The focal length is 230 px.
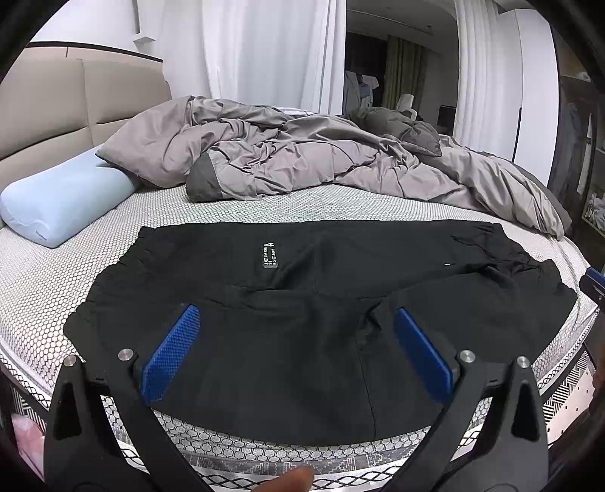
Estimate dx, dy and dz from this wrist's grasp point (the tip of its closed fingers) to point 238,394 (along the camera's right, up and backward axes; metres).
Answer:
(-0.058, -0.113, -0.063)

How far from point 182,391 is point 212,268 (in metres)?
0.237

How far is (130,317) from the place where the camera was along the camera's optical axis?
0.842 ft

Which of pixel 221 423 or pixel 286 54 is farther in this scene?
pixel 286 54

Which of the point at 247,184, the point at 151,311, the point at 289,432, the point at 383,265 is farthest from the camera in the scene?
the point at 247,184

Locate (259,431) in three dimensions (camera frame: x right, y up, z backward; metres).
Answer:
(-0.035, -0.171, -0.162)

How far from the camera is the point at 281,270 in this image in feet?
1.339

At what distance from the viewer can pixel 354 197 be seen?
0.774m

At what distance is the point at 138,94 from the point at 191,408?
6.654ft

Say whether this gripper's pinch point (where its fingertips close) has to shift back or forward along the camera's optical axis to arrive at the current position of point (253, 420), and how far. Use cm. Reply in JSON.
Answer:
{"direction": "forward", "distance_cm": 4.1}

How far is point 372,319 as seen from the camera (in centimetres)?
30.1

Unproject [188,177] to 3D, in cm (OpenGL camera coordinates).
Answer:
(-35.4, 21.8, -68.6)

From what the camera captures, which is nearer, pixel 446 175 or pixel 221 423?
pixel 221 423

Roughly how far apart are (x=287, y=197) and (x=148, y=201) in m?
0.460

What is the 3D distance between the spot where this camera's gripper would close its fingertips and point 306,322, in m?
0.175

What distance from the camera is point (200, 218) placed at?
0.567 metres

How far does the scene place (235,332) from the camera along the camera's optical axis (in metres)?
0.266

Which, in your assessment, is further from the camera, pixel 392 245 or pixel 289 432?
pixel 392 245

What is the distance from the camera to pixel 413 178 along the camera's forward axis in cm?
83.1

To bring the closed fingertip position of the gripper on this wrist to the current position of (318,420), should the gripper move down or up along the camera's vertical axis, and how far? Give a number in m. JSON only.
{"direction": "down", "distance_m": 0.131}

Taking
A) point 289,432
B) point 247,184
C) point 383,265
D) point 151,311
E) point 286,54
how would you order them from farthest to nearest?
point 286,54 > point 247,184 > point 383,265 > point 151,311 > point 289,432

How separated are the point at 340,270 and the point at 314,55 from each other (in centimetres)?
222.0

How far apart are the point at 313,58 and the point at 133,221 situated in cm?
215.2

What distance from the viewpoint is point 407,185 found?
828 mm

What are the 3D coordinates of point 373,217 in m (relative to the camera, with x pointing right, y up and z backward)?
(0.225, 0.081, -0.659)

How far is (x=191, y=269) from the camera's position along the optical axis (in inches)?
14.94

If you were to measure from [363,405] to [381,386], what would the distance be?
3.3 cm
